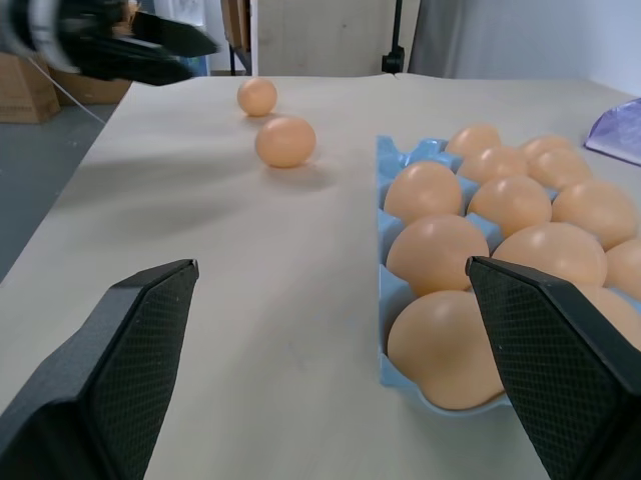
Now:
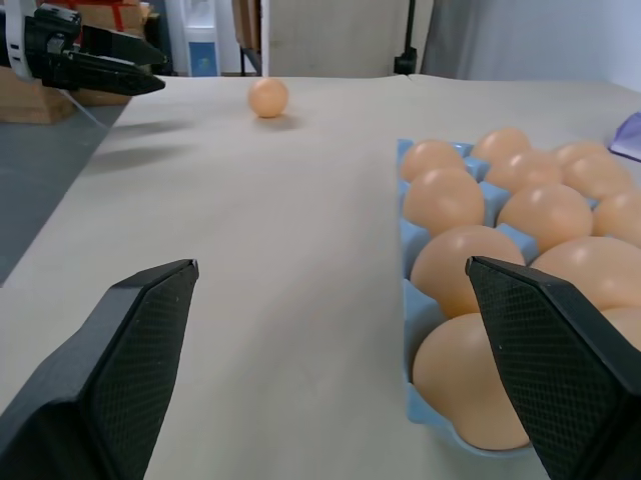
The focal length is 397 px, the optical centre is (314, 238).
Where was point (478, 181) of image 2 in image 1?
[454, 174]
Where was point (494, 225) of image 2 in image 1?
[464, 214]
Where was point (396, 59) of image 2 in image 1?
[383, 58]
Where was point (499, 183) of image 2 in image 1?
[469, 176]
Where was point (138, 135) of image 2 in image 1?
[131, 134]
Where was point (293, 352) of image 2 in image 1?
[280, 330]
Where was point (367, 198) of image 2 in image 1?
[350, 192]
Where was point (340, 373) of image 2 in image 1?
[322, 348]
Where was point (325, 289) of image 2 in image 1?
[309, 275]
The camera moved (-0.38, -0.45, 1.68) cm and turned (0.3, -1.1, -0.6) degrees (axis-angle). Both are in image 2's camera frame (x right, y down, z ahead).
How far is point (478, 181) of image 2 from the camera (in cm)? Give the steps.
In image 1: (454, 174)
Lens distortion: small
Without the rotation = (454, 174) rotated by (-0.3, 1.1, 0.6) degrees = (463, 177)
Disparity in x = 463 − 478 = -15 px
Pixels from centre = 463 − 314 = 149 px
Depth = (focal length × move right − pixels from centre × move ahead) ÷ disparity = (397 × (-0.38) − 149 × 1.68) ÷ (-15) = (-150.86 − 250.32) ÷ (-15) = -401.18 ÷ (-15) = 26.7 cm
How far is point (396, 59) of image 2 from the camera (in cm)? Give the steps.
In image 1: (383, 58)
Lens distortion: small
Without the rotation = (383, 58) rotated by (-0.3, 1.1, 0.6) degrees = (393, 61)
Disparity in x = 393 − 396 = -3 px, too small to triangulate
Depth ≈ 106.5 cm
